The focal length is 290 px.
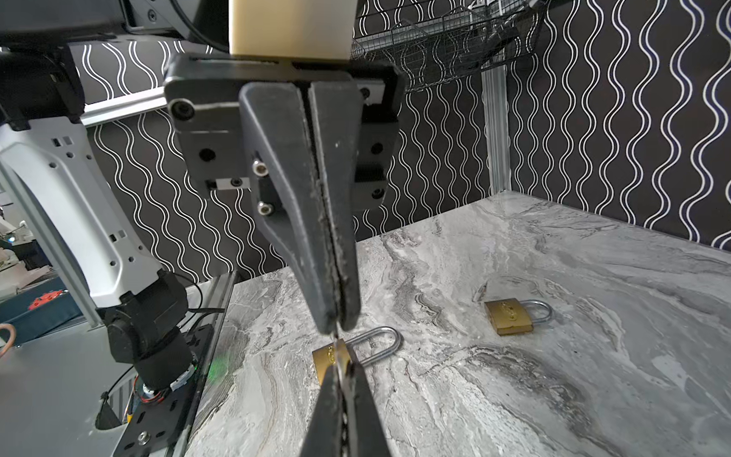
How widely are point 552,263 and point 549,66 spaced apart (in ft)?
1.31

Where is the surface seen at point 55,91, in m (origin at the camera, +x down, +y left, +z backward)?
(-0.131, 0.316, -0.260)

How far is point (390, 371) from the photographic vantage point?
13.71 inches

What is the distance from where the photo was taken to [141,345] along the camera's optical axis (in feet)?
1.08

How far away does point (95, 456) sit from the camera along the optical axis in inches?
12.43

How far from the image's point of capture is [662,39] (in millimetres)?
442

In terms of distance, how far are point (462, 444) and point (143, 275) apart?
386mm

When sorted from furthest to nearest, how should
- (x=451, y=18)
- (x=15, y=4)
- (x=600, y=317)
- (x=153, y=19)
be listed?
(x=451, y=18)
(x=600, y=317)
(x=15, y=4)
(x=153, y=19)

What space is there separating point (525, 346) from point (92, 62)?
81.0cm

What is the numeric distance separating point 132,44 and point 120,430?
59.3 centimetres

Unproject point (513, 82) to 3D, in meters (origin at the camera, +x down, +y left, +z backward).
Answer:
(-0.327, -0.347, -0.695)

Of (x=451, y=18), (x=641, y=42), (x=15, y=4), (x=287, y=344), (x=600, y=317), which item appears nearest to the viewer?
(x=15, y=4)

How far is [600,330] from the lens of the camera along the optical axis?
343mm

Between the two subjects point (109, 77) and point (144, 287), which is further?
point (109, 77)

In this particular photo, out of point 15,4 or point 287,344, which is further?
point 287,344

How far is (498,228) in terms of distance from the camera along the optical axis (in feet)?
1.96

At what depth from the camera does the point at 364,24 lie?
0.60m

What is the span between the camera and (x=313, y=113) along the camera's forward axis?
0.10 m

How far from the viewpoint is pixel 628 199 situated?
21.35 inches

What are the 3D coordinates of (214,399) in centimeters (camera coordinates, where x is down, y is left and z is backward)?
(20.6, 19.6, -36.0)

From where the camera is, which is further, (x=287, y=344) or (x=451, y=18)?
(x=451, y=18)

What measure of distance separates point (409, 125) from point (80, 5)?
24.11 inches

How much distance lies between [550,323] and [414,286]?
7.32 inches
